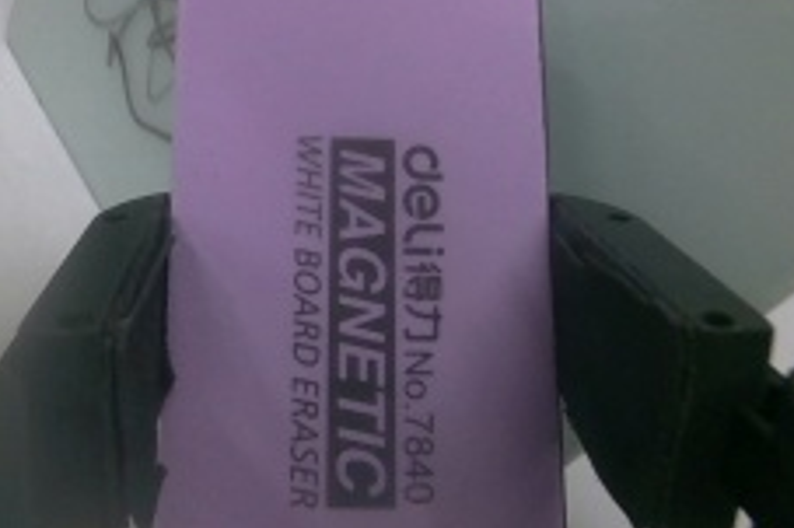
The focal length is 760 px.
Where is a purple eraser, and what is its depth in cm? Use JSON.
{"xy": [358, 512], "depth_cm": 7.8}
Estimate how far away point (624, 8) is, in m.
0.12
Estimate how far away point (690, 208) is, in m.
0.11
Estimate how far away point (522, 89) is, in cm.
8.6
